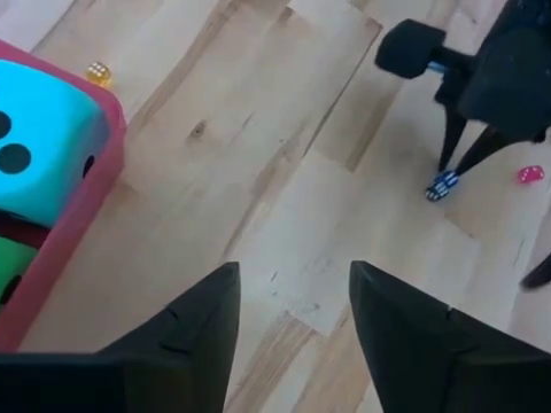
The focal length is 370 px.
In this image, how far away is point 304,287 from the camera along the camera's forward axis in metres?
0.29

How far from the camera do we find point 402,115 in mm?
347

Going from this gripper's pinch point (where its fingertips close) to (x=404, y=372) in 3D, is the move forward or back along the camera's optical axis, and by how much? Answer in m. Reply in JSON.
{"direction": "back", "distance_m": 0.035}

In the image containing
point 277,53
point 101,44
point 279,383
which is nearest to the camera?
point 279,383

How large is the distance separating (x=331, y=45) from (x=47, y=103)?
250mm

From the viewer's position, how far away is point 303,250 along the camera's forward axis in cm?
29.5

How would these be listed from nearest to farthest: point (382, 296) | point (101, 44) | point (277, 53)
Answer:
point (382, 296)
point (101, 44)
point (277, 53)

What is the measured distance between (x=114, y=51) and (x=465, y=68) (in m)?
0.27

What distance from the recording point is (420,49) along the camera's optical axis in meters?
0.27

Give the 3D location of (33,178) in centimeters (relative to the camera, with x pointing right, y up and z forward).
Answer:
(-12.5, 1.5, 18.7)

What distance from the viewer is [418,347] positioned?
6.9cm

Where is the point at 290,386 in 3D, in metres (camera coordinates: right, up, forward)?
(0.011, -0.130, 0.268)

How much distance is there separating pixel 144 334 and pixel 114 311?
217mm

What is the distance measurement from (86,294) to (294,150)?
192 millimetres

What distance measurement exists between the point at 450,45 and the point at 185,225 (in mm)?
319

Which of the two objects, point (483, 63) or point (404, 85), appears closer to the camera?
point (483, 63)

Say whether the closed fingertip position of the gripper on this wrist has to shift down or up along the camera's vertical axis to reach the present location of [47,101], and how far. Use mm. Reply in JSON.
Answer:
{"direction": "up", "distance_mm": 77}

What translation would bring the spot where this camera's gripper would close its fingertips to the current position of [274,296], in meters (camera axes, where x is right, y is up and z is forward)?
(-0.007, -0.048, 0.172)

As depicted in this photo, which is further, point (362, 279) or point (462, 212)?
point (462, 212)

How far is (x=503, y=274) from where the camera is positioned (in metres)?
0.33

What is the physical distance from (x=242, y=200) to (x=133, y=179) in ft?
0.28

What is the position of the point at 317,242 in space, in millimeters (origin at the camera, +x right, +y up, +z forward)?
(33, -29, 299)

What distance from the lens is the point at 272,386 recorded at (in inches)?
10.44

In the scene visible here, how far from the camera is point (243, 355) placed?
0.873ft

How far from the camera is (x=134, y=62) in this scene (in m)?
0.30

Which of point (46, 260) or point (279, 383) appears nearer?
point (46, 260)

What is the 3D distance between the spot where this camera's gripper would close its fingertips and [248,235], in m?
0.18
